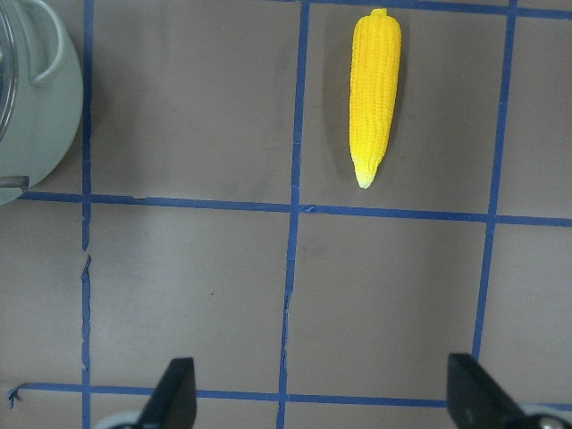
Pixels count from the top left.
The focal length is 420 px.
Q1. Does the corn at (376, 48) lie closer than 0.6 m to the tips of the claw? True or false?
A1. True.

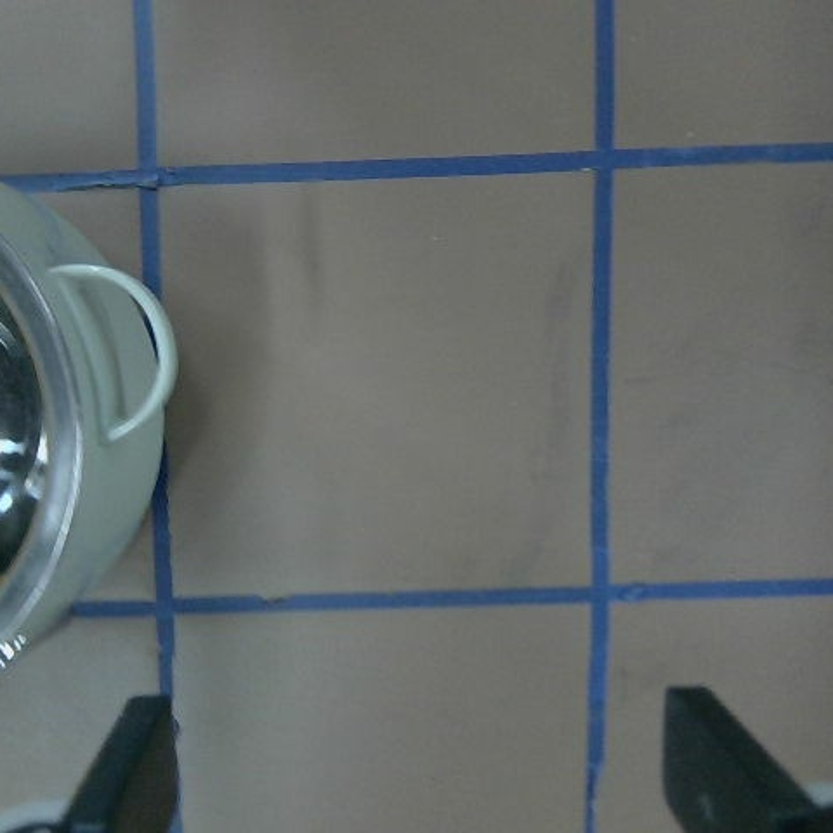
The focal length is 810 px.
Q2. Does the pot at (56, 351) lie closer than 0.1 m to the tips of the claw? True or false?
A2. False.

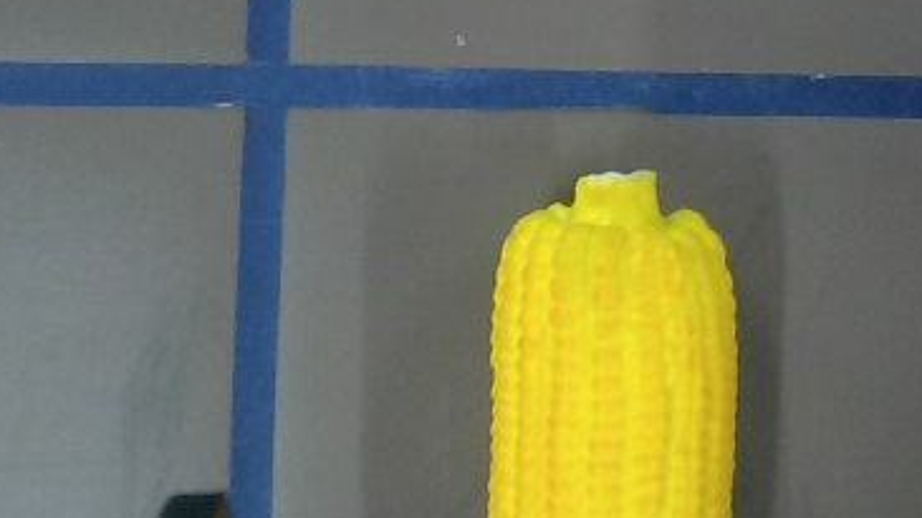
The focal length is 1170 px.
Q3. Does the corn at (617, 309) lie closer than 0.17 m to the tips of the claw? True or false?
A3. True.

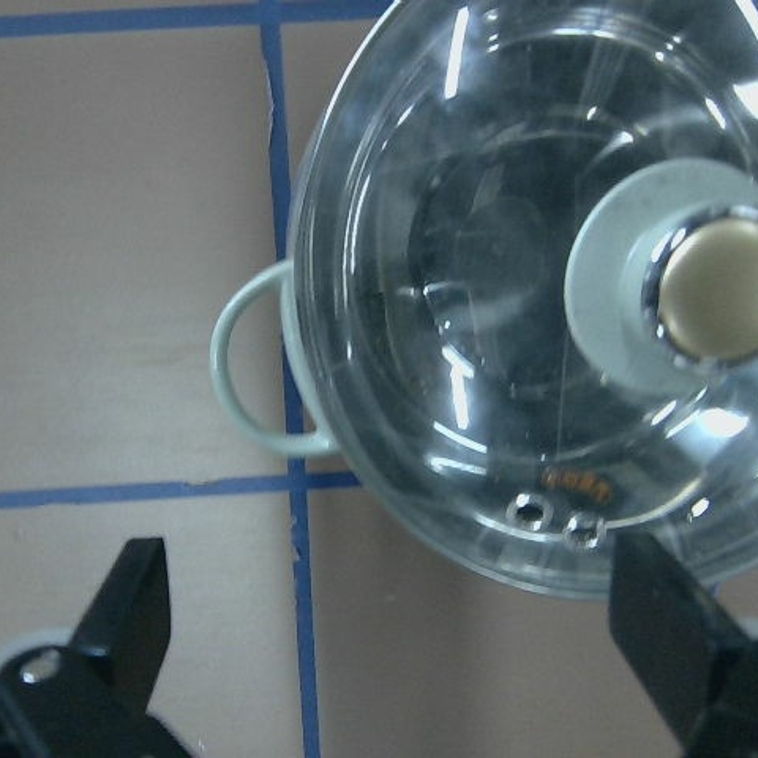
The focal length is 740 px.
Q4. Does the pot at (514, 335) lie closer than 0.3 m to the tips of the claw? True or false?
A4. True.

